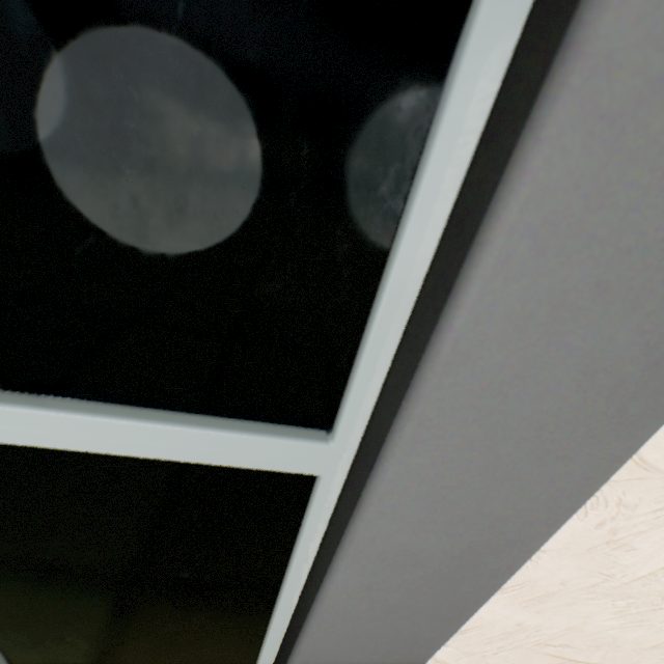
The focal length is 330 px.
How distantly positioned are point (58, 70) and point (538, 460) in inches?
23.6

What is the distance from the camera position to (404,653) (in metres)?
0.68

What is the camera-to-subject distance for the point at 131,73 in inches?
10.7

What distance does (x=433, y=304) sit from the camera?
0.32 m

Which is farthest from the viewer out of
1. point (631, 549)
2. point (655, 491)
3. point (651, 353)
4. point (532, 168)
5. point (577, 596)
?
point (577, 596)

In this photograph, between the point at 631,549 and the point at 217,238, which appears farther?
the point at 631,549

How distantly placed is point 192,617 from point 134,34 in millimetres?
1056

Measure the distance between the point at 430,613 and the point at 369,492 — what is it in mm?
377

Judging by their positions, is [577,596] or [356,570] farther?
[577,596]

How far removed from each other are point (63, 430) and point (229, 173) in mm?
387

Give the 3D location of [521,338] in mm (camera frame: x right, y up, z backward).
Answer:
(171, -6, -300)

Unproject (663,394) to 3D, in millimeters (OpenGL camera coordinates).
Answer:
(345, -65, -346)

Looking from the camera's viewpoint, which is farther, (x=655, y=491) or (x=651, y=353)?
(x=655, y=491)

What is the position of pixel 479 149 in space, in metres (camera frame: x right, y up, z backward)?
(0.13, 0.15, -0.28)

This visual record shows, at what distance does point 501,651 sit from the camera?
793 millimetres

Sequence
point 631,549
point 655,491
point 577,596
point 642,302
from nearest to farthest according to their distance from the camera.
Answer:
point 642,302 < point 655,491 < point 631,549 < point 577,596

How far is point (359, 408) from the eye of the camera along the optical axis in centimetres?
44

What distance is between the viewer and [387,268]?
0.35m

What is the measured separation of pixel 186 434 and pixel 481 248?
0.41 m

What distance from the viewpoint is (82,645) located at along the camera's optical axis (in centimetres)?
82

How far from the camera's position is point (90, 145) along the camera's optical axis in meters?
0.30

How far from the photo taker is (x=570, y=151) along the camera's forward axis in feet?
0.73

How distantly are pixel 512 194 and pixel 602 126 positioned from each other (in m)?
0.06
